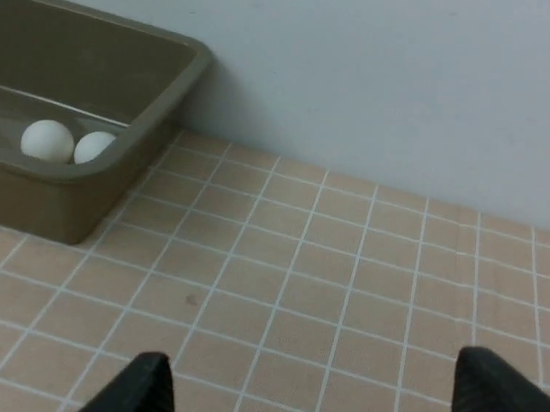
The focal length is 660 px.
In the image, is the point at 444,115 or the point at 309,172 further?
the point at 309,172

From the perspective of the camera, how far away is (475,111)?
1.799 ft

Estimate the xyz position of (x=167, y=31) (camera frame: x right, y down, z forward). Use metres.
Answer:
(-0.093, -0.151, 0.584)

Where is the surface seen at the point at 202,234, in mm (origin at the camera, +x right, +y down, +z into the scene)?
(-57, 23, 523)

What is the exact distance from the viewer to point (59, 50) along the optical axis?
610 mm

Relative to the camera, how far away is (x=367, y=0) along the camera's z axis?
0.523 metres

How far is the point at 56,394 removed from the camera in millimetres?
396

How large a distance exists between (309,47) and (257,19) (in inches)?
1.94

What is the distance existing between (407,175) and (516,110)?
0.364 ft

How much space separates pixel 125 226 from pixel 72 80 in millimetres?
182

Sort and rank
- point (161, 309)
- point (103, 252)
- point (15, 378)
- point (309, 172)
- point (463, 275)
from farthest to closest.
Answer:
point (309, 172)
point (463, 275)
point (103, 252)
point (161, 309)
point (15, 378)

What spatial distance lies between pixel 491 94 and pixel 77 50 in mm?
360

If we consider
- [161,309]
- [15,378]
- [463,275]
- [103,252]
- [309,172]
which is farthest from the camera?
[309,172]

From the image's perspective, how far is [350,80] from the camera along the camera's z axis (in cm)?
56.6

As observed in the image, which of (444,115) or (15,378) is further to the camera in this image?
(444,115)

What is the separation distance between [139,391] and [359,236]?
1.506 feet

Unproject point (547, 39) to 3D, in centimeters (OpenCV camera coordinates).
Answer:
(20.4, -12.5, 49.8)

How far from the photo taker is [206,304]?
0.466 meters

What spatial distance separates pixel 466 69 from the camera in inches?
20.89

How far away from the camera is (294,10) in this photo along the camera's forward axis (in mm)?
545

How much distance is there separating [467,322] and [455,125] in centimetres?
17.1

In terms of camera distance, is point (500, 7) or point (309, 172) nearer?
point (500, 7)

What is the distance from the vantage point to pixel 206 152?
2.006 feet
